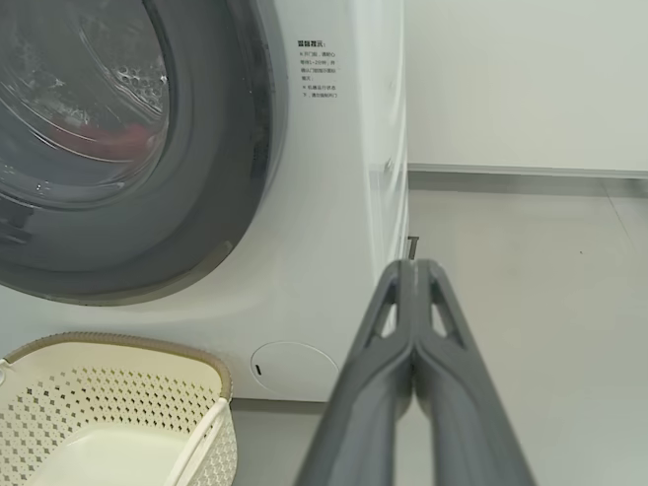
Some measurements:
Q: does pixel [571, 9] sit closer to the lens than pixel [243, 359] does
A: No.
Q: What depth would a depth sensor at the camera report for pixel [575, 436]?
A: 55 centimeters.
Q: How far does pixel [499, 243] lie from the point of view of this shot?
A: 87 centimeters.
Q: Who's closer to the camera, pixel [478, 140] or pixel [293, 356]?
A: Pixel [293, 356].
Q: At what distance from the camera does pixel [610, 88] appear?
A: 82 centimeters.
